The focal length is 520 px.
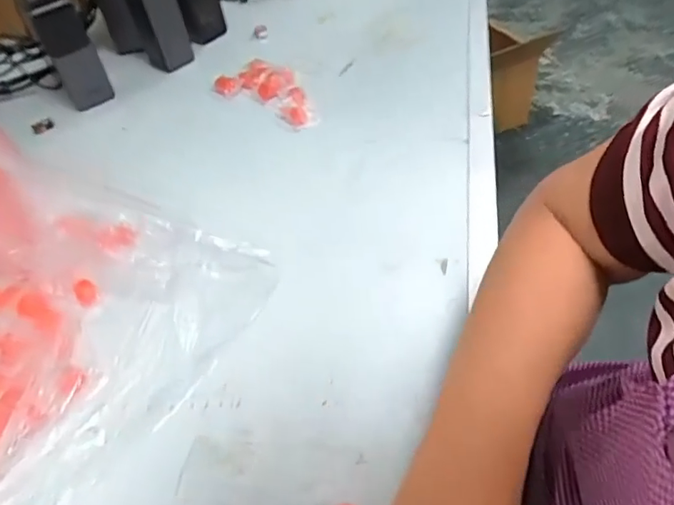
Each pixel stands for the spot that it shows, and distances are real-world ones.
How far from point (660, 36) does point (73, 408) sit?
240.5 centimetres

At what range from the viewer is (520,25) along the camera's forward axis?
247.2 centimetres

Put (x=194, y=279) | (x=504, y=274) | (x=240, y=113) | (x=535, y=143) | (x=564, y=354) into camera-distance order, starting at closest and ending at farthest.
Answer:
(x=564, y=354) → (x=504, y=274) → (x=194, y=279) → (x=240, y=113) → (x=535, y=143)

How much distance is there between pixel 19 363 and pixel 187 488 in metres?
0.174

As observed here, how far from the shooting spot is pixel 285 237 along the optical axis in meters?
0.759

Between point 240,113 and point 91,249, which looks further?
point 240,113

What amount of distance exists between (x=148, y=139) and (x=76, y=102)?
0.332 ft

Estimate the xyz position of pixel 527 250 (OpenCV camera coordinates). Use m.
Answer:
(0.119, -0.002, 0.325)

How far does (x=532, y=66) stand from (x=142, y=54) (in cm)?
153.4

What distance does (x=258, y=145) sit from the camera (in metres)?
0.682

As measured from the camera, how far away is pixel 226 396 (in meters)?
0.379

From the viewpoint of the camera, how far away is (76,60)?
0.664 m

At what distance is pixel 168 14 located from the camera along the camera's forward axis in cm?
72.9

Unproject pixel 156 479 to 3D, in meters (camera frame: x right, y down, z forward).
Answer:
(-0.120, 0.151, 0.345)

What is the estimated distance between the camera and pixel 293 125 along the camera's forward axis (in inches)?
25.04

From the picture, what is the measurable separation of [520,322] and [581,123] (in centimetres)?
171.9

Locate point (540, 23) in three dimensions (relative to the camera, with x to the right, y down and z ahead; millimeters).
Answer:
(946, -1066, 2428)

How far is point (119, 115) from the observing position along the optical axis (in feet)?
2.406

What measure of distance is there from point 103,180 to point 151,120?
0.108m

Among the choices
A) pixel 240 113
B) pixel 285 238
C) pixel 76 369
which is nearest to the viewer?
pixel 76 369

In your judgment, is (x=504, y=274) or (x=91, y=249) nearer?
(x=504, y=274)

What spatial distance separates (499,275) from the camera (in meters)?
0.329

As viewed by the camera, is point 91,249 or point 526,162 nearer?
point 91,249
